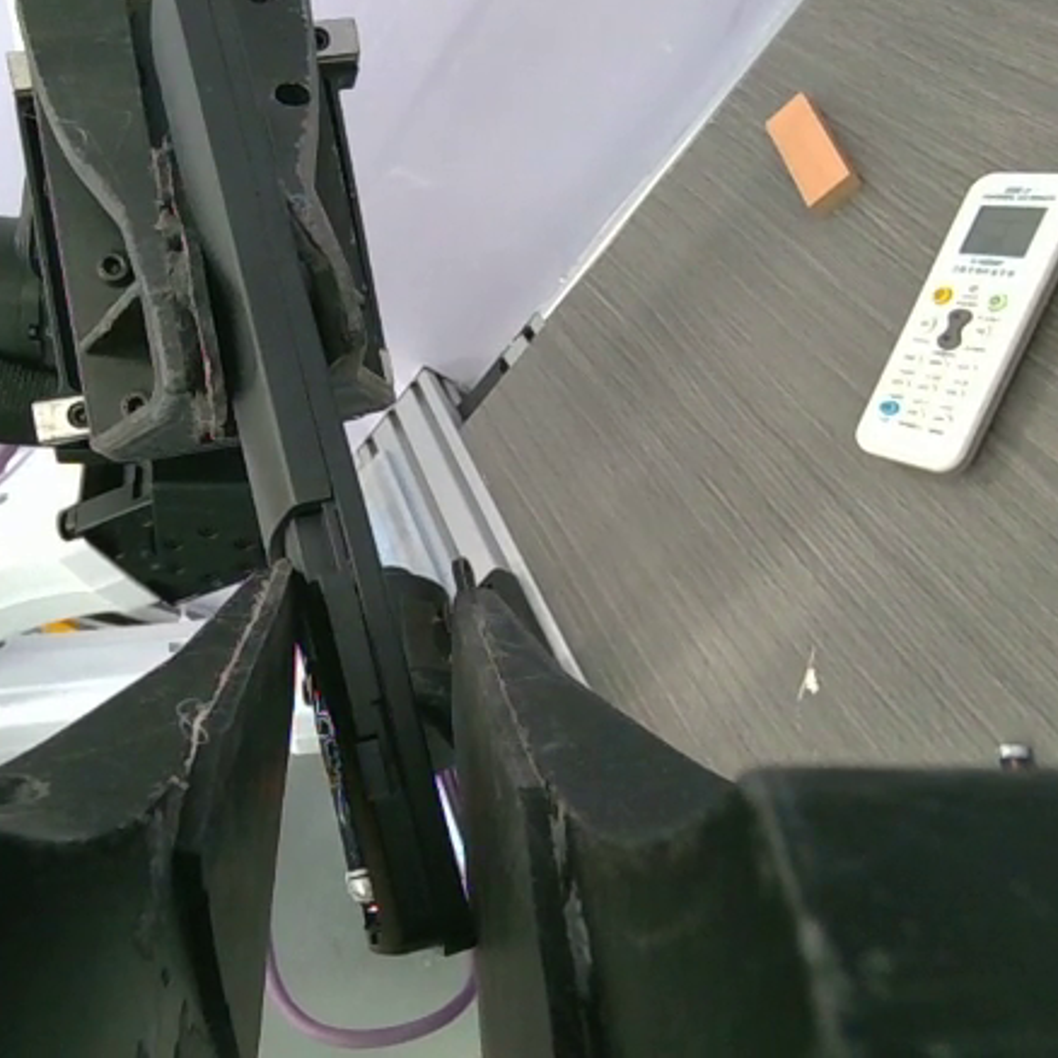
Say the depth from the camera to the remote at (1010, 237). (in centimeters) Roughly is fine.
43 centimeters
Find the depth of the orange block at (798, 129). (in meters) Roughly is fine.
0.55 meters
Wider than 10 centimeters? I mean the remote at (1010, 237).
no
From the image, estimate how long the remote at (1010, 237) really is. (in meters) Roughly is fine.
0.13 meters
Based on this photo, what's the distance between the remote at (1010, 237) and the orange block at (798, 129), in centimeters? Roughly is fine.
16 centimeters
